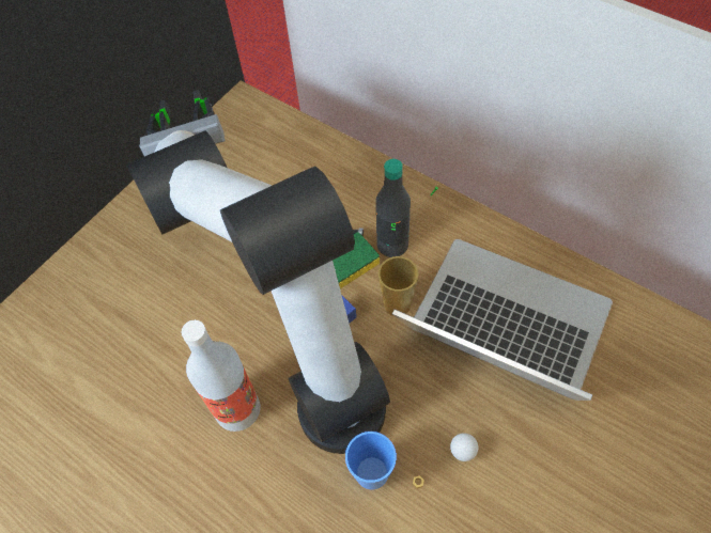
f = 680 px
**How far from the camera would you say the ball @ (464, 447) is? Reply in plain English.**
Somewhere near 1.05 m.

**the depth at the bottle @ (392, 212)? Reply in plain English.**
I'd say 1.15 m.

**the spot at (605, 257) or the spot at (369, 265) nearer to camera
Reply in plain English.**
It looks like the spot at (369, 265) is nearer.

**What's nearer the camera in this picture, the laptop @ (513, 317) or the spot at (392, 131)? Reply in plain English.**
The laptop @ (513, 317) sits closer.

